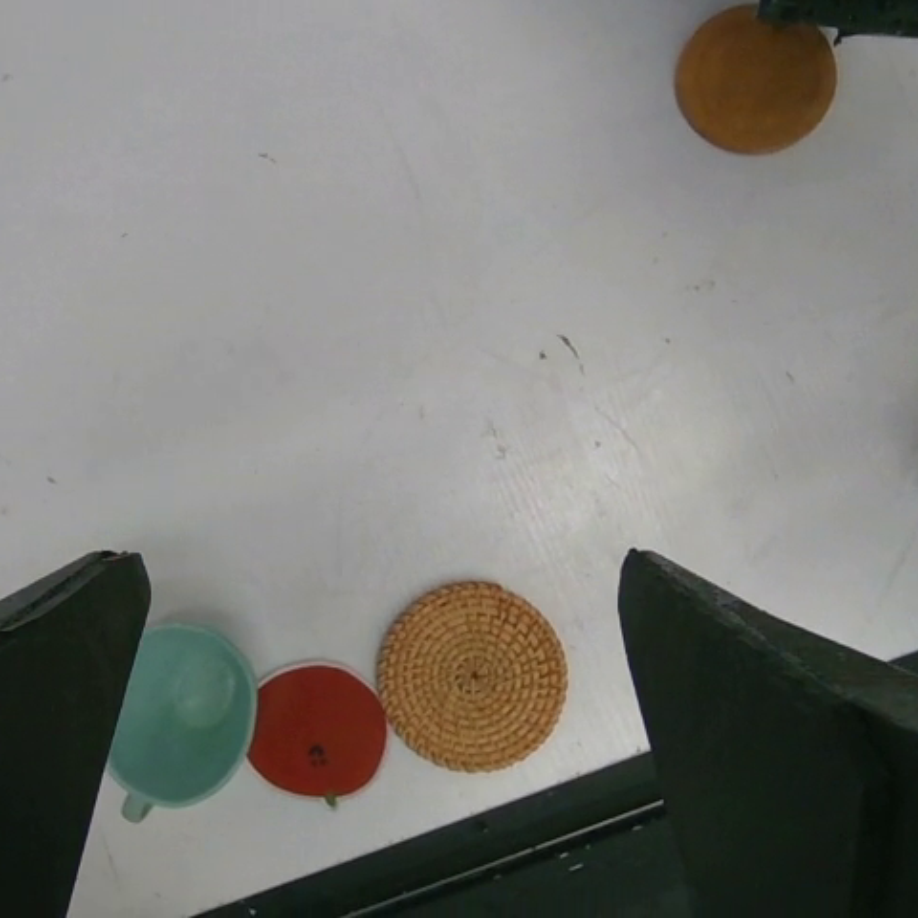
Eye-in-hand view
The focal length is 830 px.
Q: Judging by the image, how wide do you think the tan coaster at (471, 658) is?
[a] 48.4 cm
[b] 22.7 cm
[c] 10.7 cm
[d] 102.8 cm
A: c
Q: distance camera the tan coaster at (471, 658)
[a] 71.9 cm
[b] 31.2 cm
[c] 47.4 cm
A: c
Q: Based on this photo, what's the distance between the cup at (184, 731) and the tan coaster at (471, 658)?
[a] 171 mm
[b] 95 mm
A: a
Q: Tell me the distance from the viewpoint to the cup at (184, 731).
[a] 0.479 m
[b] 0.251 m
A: a
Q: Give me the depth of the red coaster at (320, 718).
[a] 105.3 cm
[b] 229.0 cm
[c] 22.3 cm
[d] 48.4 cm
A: d
